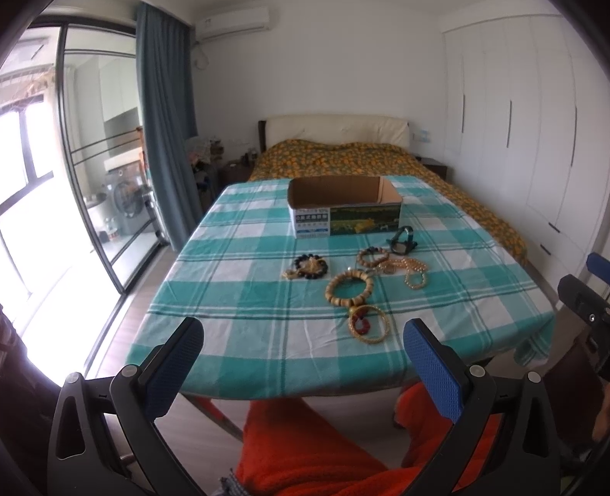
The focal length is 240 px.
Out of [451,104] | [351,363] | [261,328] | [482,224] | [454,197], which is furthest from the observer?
[451,104]

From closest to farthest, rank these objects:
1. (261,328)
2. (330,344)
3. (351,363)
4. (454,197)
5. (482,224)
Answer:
1. (351,363)
2. (330,344)
3. (261,328)
4. (482,224)
5. (454,197)

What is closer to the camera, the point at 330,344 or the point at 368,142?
the point at 330,344

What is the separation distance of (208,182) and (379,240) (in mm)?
2210

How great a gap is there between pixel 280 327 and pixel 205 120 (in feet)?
9.279

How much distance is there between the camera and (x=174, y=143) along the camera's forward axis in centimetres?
165.6

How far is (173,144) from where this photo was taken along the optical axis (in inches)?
64.87

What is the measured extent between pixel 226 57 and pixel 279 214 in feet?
8.304

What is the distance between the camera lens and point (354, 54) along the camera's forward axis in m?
1.965

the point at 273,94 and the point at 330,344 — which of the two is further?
the point at 273,94

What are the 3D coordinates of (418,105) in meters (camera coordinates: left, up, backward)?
(-1.388, 1.741, -2.276)

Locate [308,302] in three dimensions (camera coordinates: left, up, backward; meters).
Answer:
(-0.006, -0.094, -0.406)

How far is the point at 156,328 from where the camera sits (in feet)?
1.142

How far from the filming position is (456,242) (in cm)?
53.2

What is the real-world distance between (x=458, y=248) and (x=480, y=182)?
2241 mm

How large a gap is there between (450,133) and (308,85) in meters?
1.846

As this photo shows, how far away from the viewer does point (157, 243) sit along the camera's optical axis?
197.0 cm

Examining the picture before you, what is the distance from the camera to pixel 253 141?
2.533 meters

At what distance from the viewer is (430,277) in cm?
43.5

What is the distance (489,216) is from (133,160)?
321.1 centimetres

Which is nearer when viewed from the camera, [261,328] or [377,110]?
[261,328]

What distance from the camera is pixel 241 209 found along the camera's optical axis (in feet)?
2.465

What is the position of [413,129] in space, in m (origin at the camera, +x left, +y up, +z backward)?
(-1.331, 1.460, -2.453)
